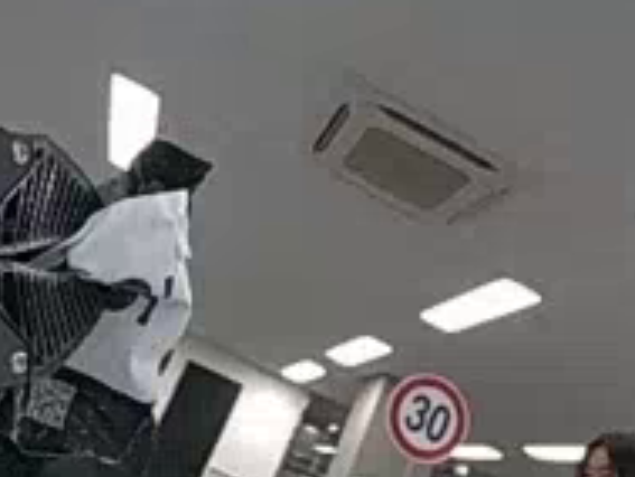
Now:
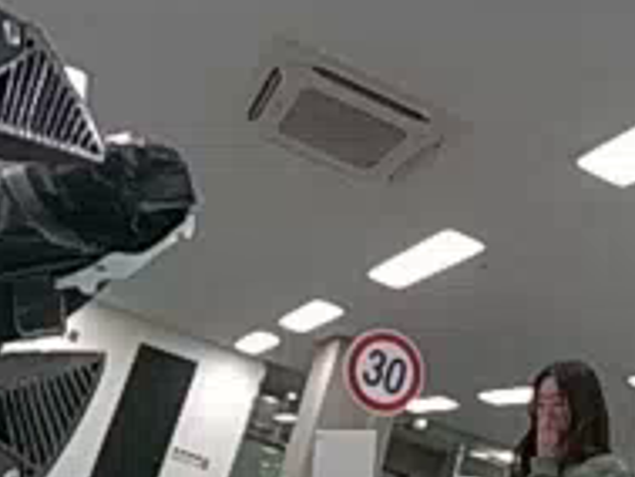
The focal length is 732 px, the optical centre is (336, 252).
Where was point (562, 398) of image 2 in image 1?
[612, 471]
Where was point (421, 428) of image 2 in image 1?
[462, 475]
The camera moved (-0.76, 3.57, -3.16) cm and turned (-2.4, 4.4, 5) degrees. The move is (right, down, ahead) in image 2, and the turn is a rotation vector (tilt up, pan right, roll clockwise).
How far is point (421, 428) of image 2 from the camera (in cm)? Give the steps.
In image 1: (462, 475)
Lens distortion: small
Corrected for the turn = (462, 475) rotated by (2.4, -4.4, -5) degrees = (421, 431)
Shift in y = 431 − 428 = 3 px, too small to triangulate
Depth ≈ 801.0 cm
